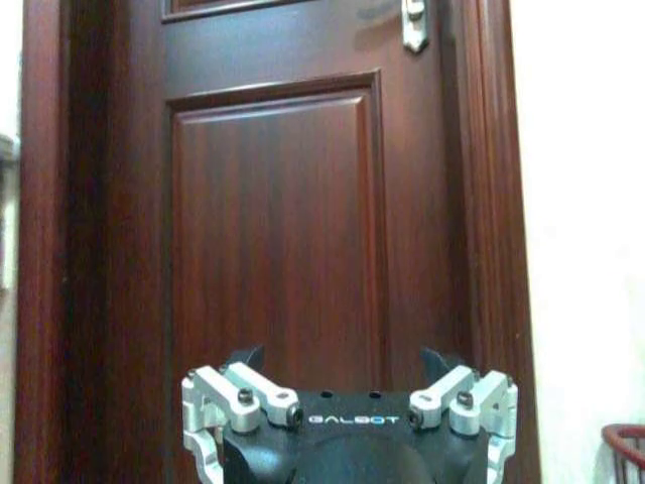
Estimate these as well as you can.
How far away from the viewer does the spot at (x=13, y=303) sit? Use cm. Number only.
57.6
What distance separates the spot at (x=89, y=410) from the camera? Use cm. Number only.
62.0
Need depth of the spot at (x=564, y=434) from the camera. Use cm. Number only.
46.8
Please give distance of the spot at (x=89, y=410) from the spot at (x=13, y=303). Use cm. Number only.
19.4
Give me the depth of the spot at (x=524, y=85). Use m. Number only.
0.509
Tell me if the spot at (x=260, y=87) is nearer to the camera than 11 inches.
no
